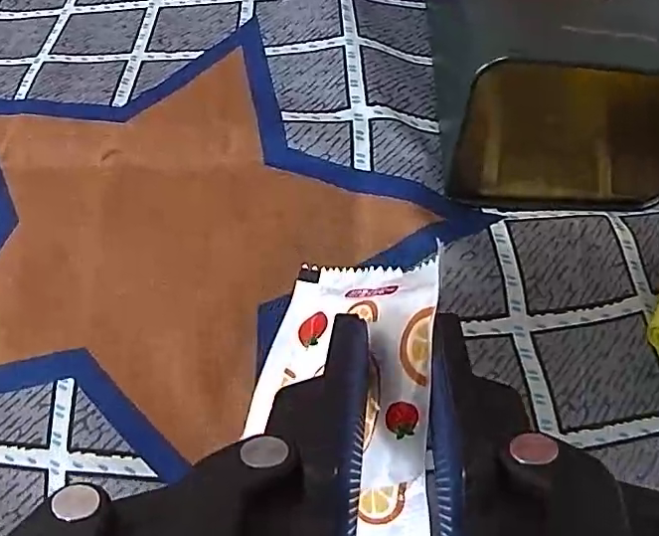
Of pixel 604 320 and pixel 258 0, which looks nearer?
pixel 604 320

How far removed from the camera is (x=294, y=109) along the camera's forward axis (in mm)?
210

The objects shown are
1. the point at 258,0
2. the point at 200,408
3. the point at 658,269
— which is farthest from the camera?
the point at 258,0

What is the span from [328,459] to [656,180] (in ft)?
0.506

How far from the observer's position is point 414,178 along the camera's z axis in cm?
19.5

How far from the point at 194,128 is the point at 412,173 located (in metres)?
0.076

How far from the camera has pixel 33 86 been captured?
8.32 inches

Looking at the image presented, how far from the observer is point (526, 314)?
0.573 feet

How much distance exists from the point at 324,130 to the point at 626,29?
104mm

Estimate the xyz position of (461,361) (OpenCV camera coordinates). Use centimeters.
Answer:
(2.3, 1.7, 10.7)

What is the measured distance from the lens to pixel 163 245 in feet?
0.589

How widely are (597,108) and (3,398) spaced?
0.609ft

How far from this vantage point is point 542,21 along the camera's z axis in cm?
15.0

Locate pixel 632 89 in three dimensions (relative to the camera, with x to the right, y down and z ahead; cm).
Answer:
(8.3, -4.7, 14.7)

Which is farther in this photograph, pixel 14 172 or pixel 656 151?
pixel 14 172

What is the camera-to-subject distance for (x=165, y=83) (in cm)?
21.6

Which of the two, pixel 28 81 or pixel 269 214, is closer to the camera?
pixel 269 214

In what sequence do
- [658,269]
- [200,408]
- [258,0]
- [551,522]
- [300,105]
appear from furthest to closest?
1. [258,0]
2. [300,105]
3. [658,269]
4. [200,408]
5. [551,522]

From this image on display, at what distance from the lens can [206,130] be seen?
20.3 centimetres

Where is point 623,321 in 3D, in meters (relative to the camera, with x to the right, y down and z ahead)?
(0.088, 0.019, 0.171)

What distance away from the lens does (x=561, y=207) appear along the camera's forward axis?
19.4 centimetres

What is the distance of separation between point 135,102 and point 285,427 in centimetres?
15.6
